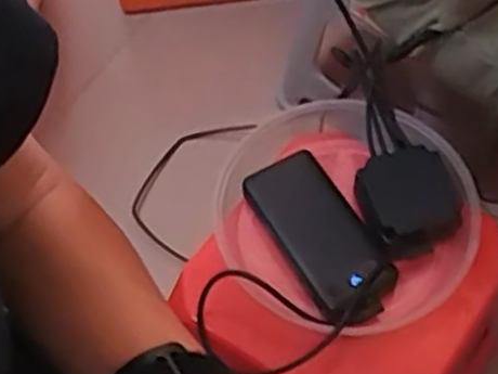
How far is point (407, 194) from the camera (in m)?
0.681
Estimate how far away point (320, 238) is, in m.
0.680
